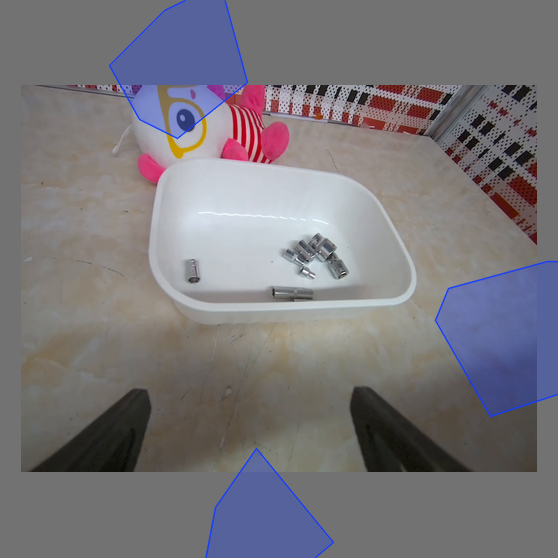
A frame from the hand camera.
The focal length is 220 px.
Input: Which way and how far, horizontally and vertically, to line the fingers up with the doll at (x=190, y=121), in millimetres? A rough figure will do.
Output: Left 67 millimetres and up 124 millimetres
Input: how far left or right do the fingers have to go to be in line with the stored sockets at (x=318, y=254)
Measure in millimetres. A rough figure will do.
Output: Right 87 millimetres
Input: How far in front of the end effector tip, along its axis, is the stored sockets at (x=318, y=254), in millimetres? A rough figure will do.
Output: 193 millimetres
